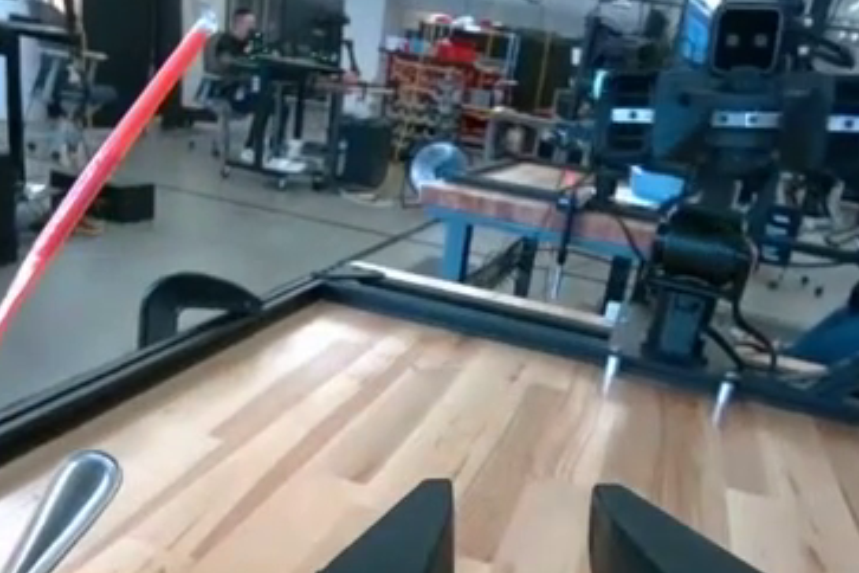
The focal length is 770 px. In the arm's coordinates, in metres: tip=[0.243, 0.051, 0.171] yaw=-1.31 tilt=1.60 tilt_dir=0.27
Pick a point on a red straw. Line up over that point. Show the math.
Red straw: at (72, 207)
Going straight down, the gripper lands: below the picture
Offset right in the picture: about -0.149 m
Offset up in the picture: about 0.167 m
Picture right, in the arm's axes = (cos(yaw), sin(yaw)) = (cos(-1.31), sin(-1.31)) = (0.258, -0.966)
Picture up, in the arm's axes = (-sin(yaw), cos(yaw)) = (0.966, 0.258)
Move = offset right * picture right + offset up * picture up = -0.149 * (0.258, -0.966) + 0.167 * (0.966, 0.258) = (0.123, 0.187) m
New position = tip + move = (0.243, 0.051) + (0.123, 0.187) = (0.366, 0.238) m
Length of the move = sqrt(0.123^2 + 0.187^2) = 0.224 m
Lined up before the move (within 0.02 m)? 0.224 >= 0.02, so no
